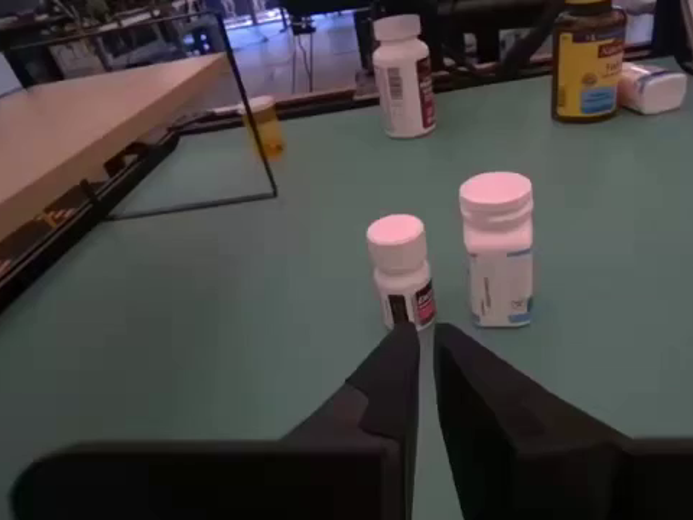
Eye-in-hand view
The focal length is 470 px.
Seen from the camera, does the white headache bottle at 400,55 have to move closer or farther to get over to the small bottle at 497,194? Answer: closer
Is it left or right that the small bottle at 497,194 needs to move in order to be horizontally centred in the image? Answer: left
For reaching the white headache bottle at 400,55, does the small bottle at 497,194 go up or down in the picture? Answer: up
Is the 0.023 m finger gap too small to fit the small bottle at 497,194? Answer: yes
